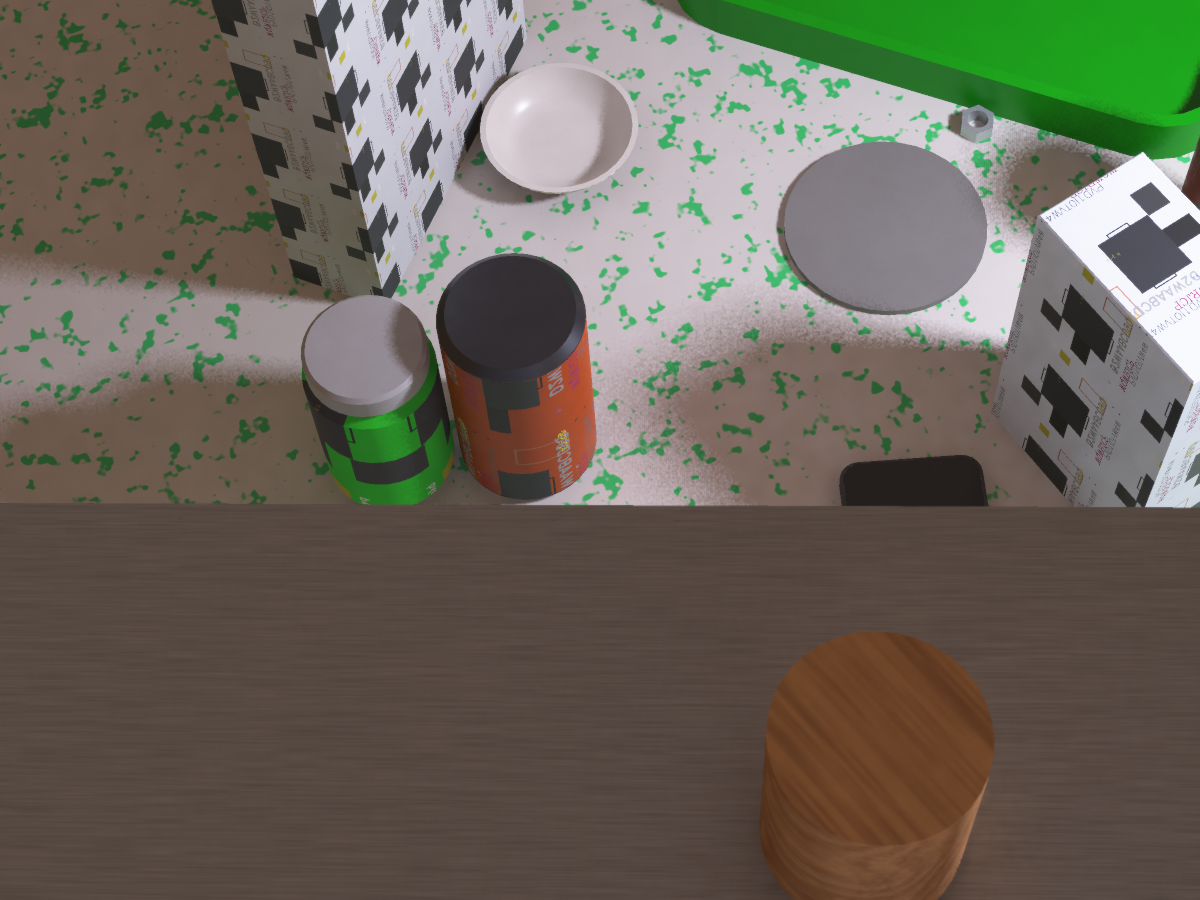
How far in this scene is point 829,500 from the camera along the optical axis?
1067mm

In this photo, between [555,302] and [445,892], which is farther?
[555,302]

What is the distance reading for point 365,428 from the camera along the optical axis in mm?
997

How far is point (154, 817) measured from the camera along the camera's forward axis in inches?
19.54

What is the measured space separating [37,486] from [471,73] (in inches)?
11.70

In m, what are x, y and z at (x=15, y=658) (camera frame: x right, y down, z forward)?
(-0.134, 0.048, 0.516)

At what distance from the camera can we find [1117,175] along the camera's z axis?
942 millimetres

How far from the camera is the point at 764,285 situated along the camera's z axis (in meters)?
1.12

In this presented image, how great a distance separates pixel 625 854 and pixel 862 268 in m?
0.67

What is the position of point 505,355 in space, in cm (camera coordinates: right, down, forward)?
(-4.1, -4.1, 97.0)

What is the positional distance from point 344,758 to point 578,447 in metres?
0.55

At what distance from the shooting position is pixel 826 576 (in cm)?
51.7

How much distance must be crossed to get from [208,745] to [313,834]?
3.3 cm

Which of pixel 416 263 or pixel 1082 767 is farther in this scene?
pixel 416 263

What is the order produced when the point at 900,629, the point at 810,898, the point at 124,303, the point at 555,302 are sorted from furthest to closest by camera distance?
the point at 124,303
the point at 555,302
the point at 900,629
the point at 810,898

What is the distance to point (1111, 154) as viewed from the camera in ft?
3.78

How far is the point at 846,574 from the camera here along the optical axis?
517 mm
